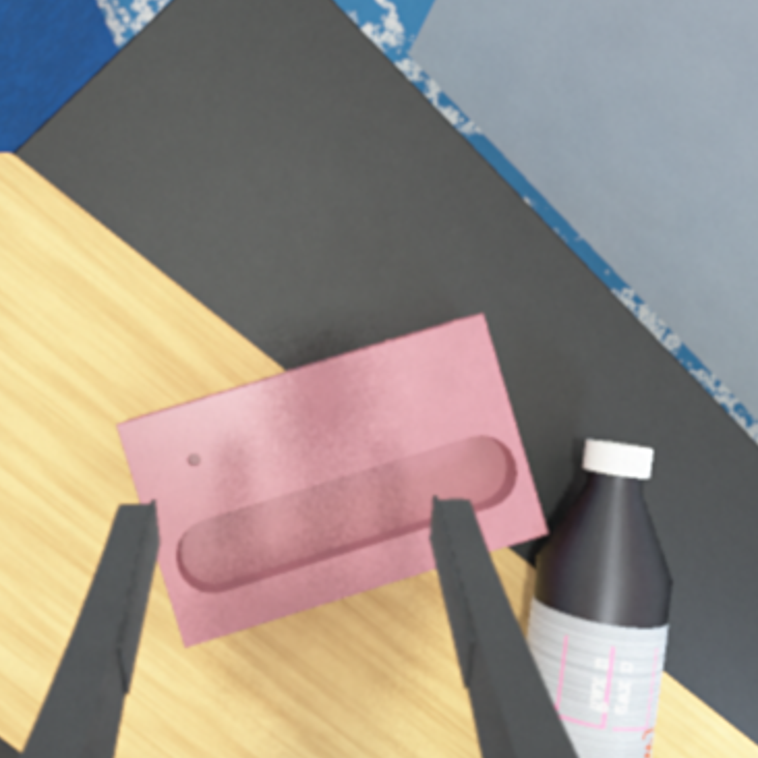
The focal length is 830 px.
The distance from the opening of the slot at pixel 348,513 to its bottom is 2 cm.
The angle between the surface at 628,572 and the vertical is 65°.
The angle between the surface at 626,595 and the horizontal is 3°.
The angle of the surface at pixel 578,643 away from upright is 53°.
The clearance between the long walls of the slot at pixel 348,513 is 4 cm.
